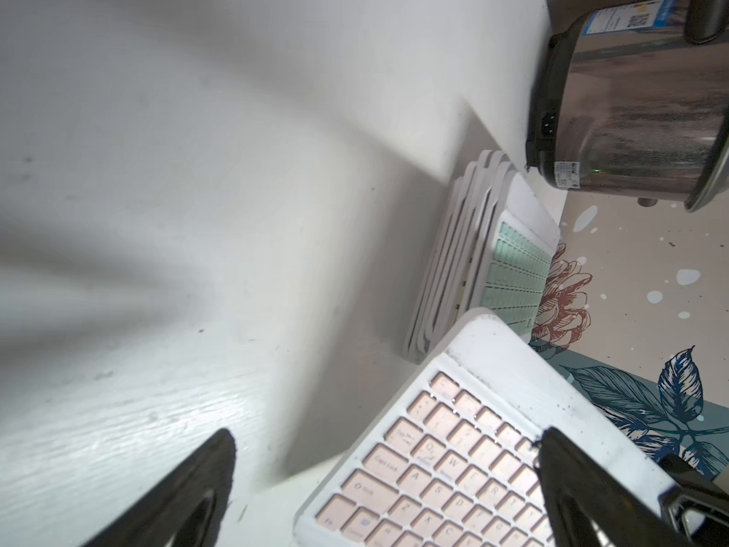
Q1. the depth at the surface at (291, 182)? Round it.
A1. 14 cm

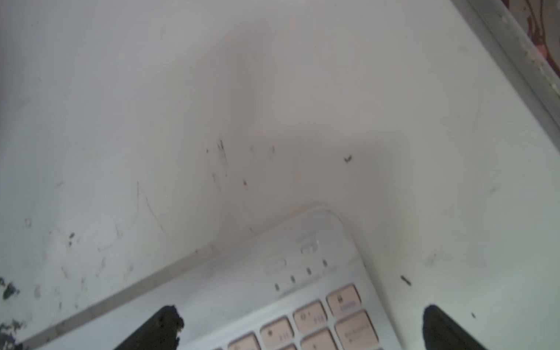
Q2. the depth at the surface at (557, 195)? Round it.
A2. 11 cm

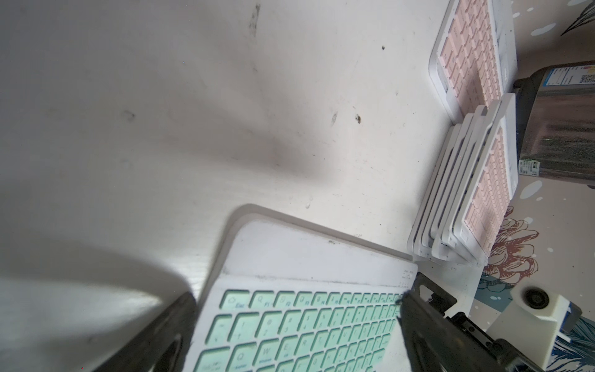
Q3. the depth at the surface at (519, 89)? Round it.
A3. 38 cm

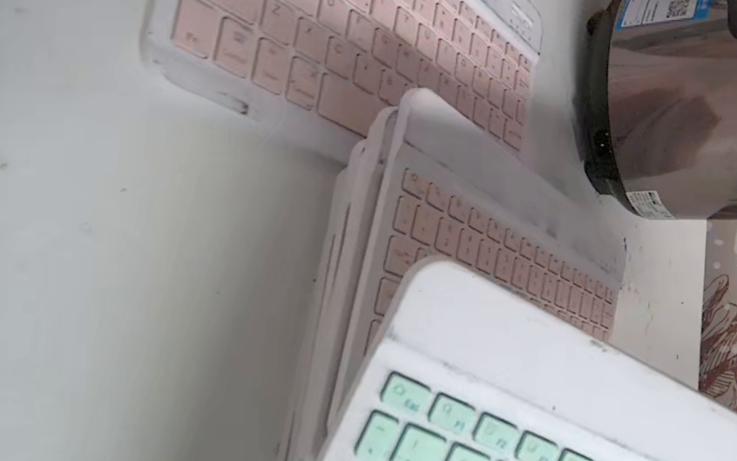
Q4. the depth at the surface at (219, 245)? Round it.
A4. 25 cm

